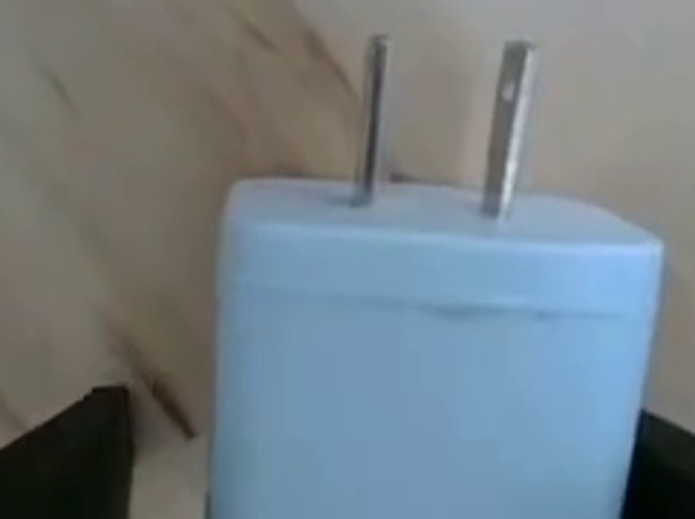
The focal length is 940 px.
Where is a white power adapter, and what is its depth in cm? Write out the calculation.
Position in the image: (436, 309)
Opposite edges: (218, 354), (644, 377)
Size in pixels = √((644 − 218)² + (377 − 354)²) = 427 px
Actual size ≈ 3.4 cm
Distance from the camera = focal length × actual size / size in pixels = 940 × 3.4 / 427 = 7.5 cm
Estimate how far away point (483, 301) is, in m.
0.072
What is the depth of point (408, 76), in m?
0.093
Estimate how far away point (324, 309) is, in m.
0.072
